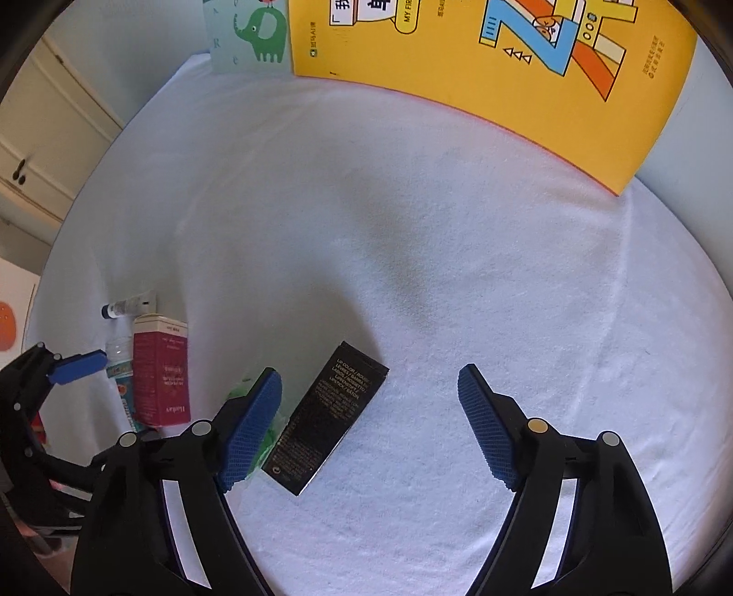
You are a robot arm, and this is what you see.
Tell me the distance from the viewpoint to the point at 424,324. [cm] 14.2 centimetres
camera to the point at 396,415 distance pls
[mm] 132 millimetres
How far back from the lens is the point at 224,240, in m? 0.170 metres
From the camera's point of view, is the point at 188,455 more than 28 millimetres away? yes
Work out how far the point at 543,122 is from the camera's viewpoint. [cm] 14.4 centimetres
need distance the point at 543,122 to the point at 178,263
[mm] 285 millimetres
